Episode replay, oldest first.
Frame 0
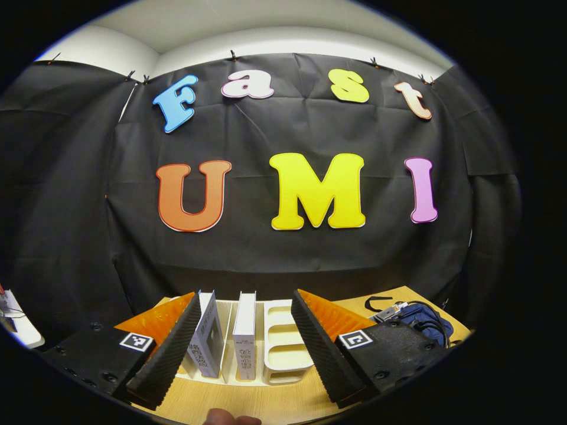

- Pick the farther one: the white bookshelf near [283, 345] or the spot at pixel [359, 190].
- Between the spot at pixel [359, 190] and the white bookshelf near [283, 345], the one that lies farther from the camera is the spot at pixel [359, 190].
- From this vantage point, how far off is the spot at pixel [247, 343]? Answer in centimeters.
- The camera sees the spot at pixel [247, 343] at a depth of 19.5 cm.
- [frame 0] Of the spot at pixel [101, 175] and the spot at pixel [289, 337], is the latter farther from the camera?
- no
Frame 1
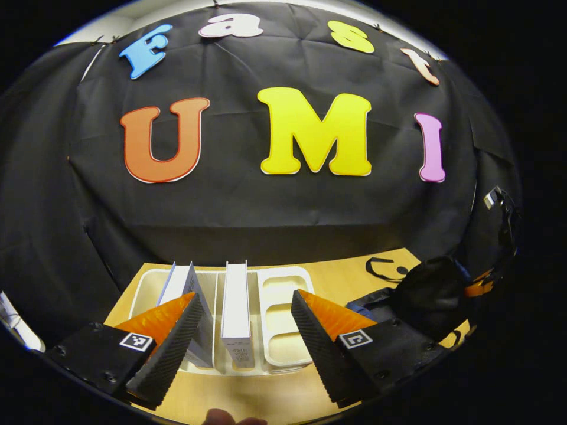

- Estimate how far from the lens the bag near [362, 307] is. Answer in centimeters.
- The bag near [362, 307] sits 39.4 cm from the camera.
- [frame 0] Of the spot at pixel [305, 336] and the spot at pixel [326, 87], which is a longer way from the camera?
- Comparing the spot at pixel [305, 336] with the spot at pixel [326, 87], the object at greater depth is the spot at pixel [326, 87].
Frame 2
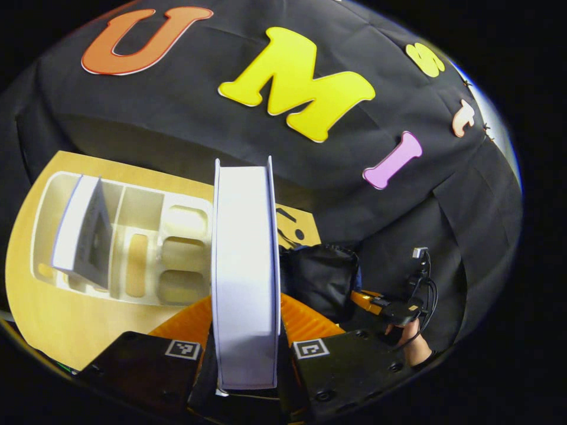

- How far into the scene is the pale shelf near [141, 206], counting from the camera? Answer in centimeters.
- The distance from the camera to the pale shelf near [141, 206] is 29.6 cm.
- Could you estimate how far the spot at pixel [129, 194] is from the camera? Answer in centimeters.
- The camera sees the spot at pixel [129, 194] at a depth of 25.6 cm.
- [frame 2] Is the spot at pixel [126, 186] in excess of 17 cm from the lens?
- yes
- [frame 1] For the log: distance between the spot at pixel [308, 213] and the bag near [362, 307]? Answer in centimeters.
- Straight-line distance, the spot at pixel [308, 213] to the bag near [362, 307]: 34.0 cm.
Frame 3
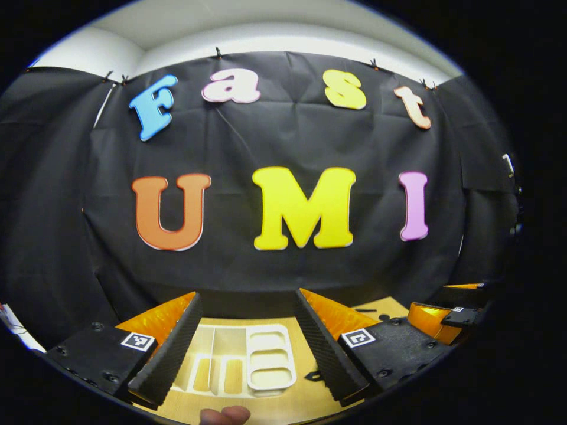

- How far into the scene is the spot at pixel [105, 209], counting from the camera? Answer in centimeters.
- From the lens, the spot at pixel [105, 209] is about 43.3 cm away.
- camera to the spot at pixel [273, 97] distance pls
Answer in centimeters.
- The distance between the lens and the spot at pixel [273, 97] is 55.0 cm.
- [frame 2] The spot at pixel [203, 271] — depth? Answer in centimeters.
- The distance between the lens and the spot at pixel [203, 271] is 30.0 cm.
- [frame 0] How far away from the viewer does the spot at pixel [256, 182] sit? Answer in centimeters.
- The distance from the camera to the spot at pixel [256, 182] is 59.5 cm.
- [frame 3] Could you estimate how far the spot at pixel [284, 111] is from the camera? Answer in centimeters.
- The estimated depth of the spot at pixel [284, 111] from the camera is 56.0 cm.
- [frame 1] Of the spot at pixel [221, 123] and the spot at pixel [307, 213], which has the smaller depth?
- Comparing the spot at pixel [221, 123] with the spot at pixel [307, 213], the nearer to the camera is the spot at pixel [221, 123].
